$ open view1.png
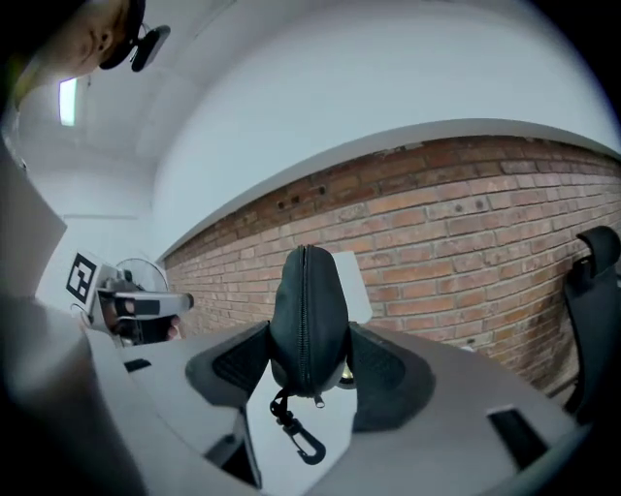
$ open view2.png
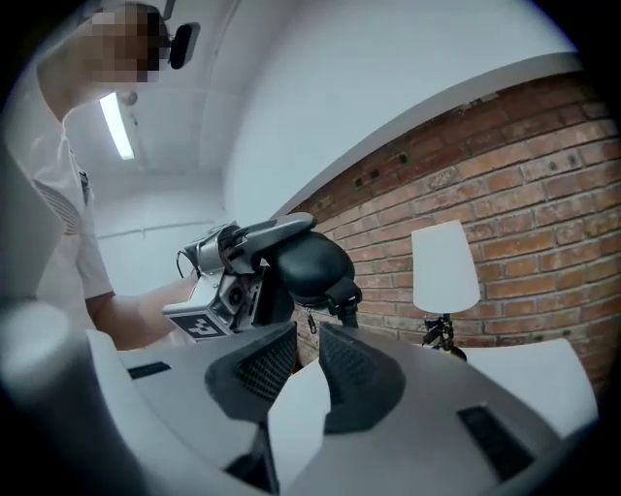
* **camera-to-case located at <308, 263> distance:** 0.128 metres
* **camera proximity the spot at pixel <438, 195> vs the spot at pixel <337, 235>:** the spot at pixel <438, 195>
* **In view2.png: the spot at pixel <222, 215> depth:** 2.356 metres
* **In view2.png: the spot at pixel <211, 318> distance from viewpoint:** 0.114 metres
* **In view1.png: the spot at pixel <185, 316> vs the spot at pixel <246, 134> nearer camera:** the spot at pixel <246, 134>
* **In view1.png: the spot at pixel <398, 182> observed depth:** 0.409 metres
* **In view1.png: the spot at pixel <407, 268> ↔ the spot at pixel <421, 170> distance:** 0.319 metres
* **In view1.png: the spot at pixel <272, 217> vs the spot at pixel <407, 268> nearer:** the spot at pixel <407, 268>
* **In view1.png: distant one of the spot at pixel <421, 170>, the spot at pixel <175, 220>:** the spot at pixel <175, 220>
